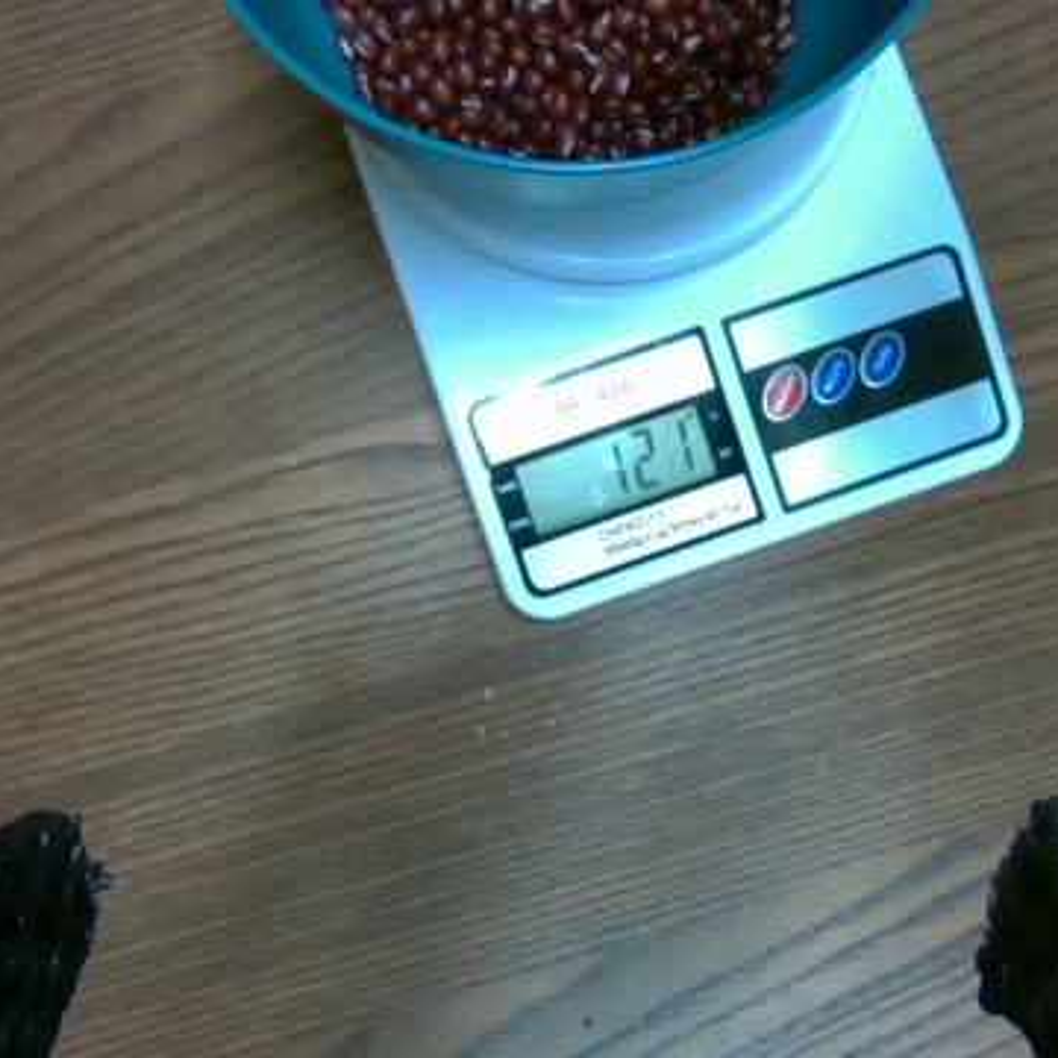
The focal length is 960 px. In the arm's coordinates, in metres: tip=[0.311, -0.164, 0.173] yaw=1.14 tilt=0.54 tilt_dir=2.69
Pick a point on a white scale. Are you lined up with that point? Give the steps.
White scale: at (909, 442)
Going straight down, the gripper lands at: (545, 705)
Offset right in the picture ≈ 0.100 m
Offset up in the picture ≈ 0.075 m
Picture right, in the arm's axes = (cos(yaw), sin(yaw)) = (cos(1.14), sin(1.14)) = (0.418, 0.909)
Picture up, in the arm's axes = (-sin(yaw), cos(yaw)) = (-0.909, 0.418)
Move = offset right · picture right + offset up · picture up = 0.100 · (0.418, 0.909) + 0.075 · (-0.909, 0.418) = (-0.026, 0.122) m
Target = tip + move = (0.311, -0.164) + (-0.026, 0.122) = (0.285, -0.042) m
Length of the move = √((-0.026)² + 0.122²) = 0.125 m
Lined up (within 0.02 m)? 0.125 ≥ 0.02, so no
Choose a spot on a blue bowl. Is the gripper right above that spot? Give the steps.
Blue bowl: at (586, 186)
Going straight down, the gripper lands at: (545, 705)
Offset right in the picture ≈ 0.006 m
Offset up in the picture ≈ 0.113 m
Picture right, in the arm's axes = (cos(yaw), sin(yaw)) = (cos(1.14), sin(1.14)) = (0.418, 0.909)
Picture up, in the arm's axes = (-sin(yaw), cos(yaw)) = (-0.909, 0.418)
Move = offset right · picture right + offset up · picture up = 0.006 · (0.418, 0.909) + 0.113 · (-0.909, 0.418) = (-0.100, 0.053) m
Target = tip + move = (0.311, -0.164) + (-0.100, 0.053) = (0.211, -0.111) m
Length of the move = √((-0.100)² + 0.053²) = 0.113 m
Lined up (within 0.02 m)? 0.113 ≥ 0.02, so no
